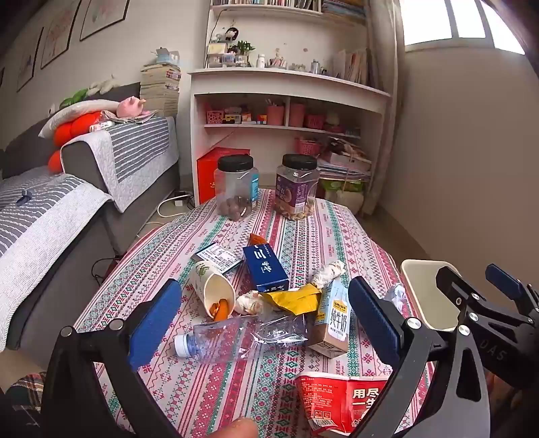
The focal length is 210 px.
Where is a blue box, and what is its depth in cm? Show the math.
Pixel: (264, 268)
Opposite edges: (249, 274), (281, 263)
Span in pixels = √((281 − 249)² + (274 − 263)²) = 34 px
True span ≈ 6.1 cm
Depth = focal length × true span / span in pixels = 210 × 6.1 / 34 = 37.7 cm
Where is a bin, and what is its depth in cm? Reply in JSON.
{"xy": [428, 293], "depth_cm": 45.8}
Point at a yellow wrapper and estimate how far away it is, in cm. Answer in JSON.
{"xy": [293, 298], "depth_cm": 28.3}
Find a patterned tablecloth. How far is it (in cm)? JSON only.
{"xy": [290, 236], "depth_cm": 50.7}
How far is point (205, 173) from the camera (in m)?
1.041
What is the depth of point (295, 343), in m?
0.242
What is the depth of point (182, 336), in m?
0.227
